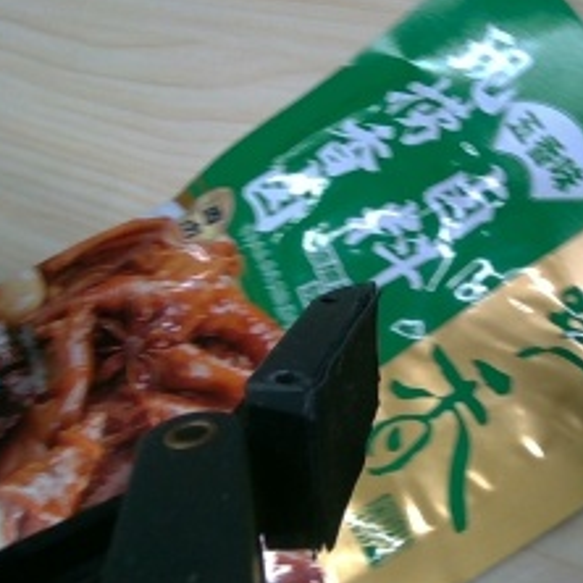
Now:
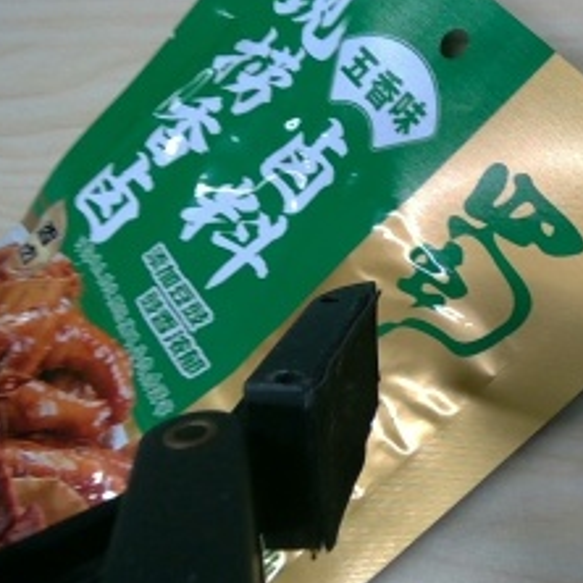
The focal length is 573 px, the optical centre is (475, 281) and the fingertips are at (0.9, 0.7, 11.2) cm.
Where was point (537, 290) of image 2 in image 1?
out of view
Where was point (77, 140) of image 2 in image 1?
[244, 136]
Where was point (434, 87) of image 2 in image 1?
out of view
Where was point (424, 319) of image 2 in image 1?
[569, 349]
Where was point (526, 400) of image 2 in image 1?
out of view
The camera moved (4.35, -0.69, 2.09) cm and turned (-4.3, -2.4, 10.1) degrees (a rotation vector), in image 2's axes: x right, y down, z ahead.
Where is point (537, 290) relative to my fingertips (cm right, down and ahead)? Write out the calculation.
In image 1: out of view, so can't triangulate
Depth by eye: about 12.4 cm
Right of the camera = (x - centre x) * depth / focal length = (537 - 475) * 12.4 / 573 = 1.3 cm
Down from the camera = (y - centre y) * depth / focal length = (290 - 281) * 12.4 / 573 = 0.2 cm
Offset = (right, down, depth) - fingertips = (1.3, 0.2, 12.4) - (0.9, 0.7, 11.2) = (0.4, -0.5, 1.2) cm
Would the fingertips close on that exact spot? maybe
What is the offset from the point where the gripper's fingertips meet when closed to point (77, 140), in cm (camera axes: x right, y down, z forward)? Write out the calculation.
In image 1: (244, 136)
Lens distortion: small
Corrected for the turn = (244, 136) rotated by (4.3, 2.4, -10.1) degrees = (242, 134)
Disparity in x = 242 - 77 = 165 px
Pixels from centre = 242 - 475 = -233 px
Depth = (focal length * move right - pixels from centre * move ahead) / disparity = (573 * 4.35 - (-233) * 2.09) / 165 = (2492.55 - (-486.97)) / 165 = 2979.52 / 165 = 18.1 cm
Right of the camera = (x - centre x) * depth / focal length = (77 - 475) * 18.1 / 573 = -12.6 cm
Down from the camera = (y - centre y) * depth / focal length = (140 - 281) * 18.1 / 573 = -4.5 cm
Offset = (right, down, depth) - fingertips = (-12.6, -4.5, 18.1) - (0.9, 0.7, 11.2) = (-13.5, -5.2, 6.9) cm
Would the fingertips close on that exact spot? no
